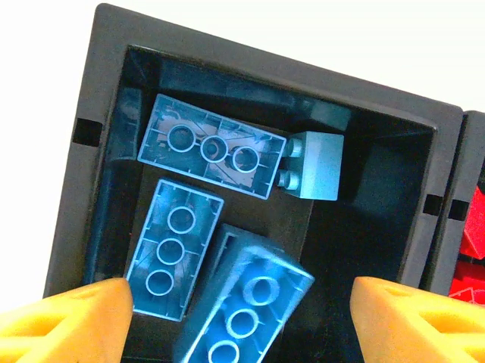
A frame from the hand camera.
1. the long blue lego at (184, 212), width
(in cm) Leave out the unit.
3.1
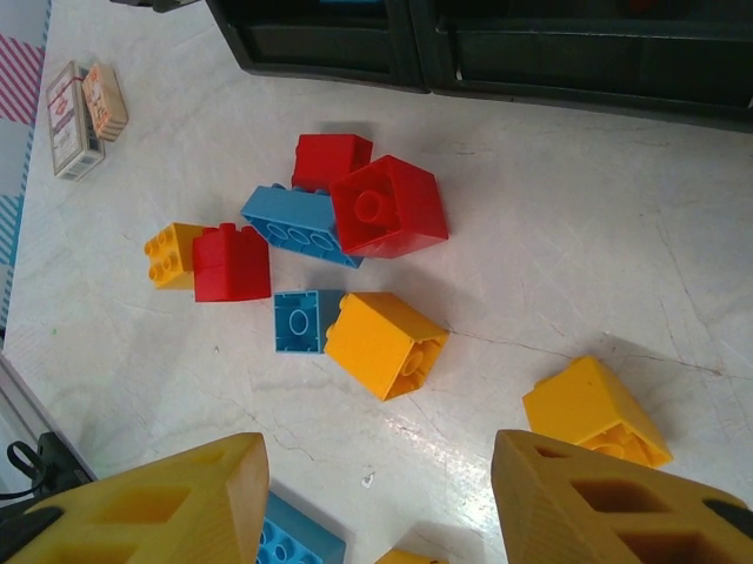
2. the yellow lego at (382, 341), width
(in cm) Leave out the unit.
4.9
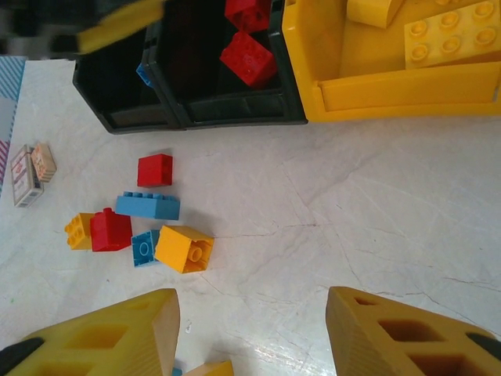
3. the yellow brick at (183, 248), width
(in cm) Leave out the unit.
4.9
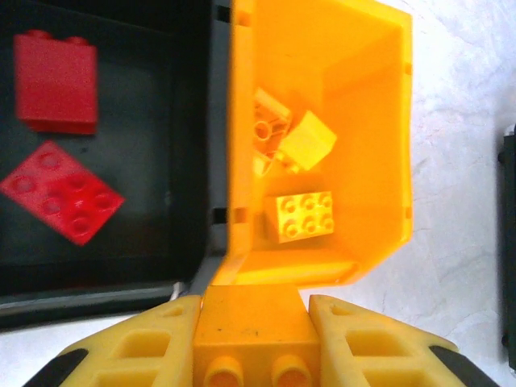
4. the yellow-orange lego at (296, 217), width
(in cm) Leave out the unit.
3.2
